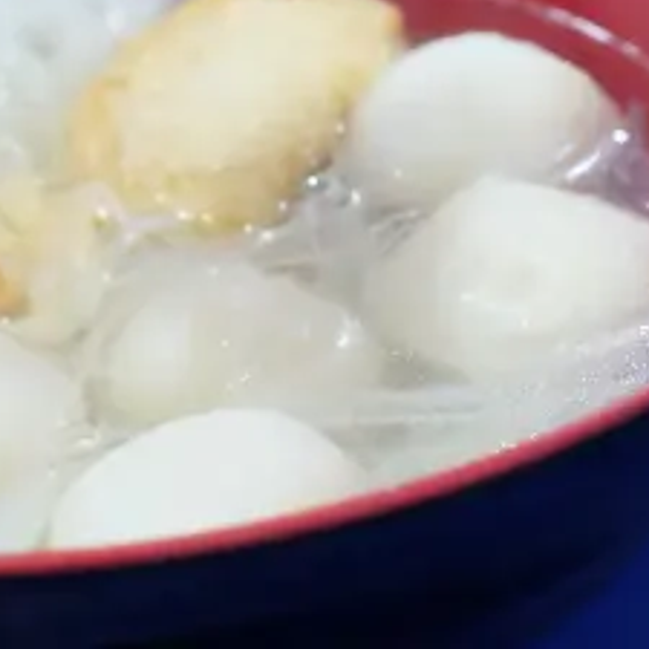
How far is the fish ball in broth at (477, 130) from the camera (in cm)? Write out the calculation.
Edge pixels: (343, 167), (608, 99)
Actual size ~ 2.9 cm
Apparent size = sqrt((608 - 343)**2 + (167 - 99)**2) = 274 px
Focal length ~ 4370 px
Distance from the camera = focal length * actual size / apparent size = 4370 * 2.9 / 274 = 46.3 cm
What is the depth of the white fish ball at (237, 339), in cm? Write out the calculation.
Edge pixels: (92, 377), (382, 355)
Actual size ~ 2.9 cm
Apparent size = sqrt((382 - 92)**2 + (377 - 355)**2) = 291 px
Distance from the camera = focal length * actual size / apparent size = 4370 * 2.9 / 291 = 43.5 cm
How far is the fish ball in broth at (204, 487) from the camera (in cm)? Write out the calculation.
Edge pixels: (48, 523), (359, 467)
Actual size ~ 2.9 cm
Apparent size = sqrt((359 - 48)**2 + (523 - 467)**2) = 316 px
Distance from the camera = focal length * actual size / apparent size = 4370 * 2.9 / 316 = 40.1 cm
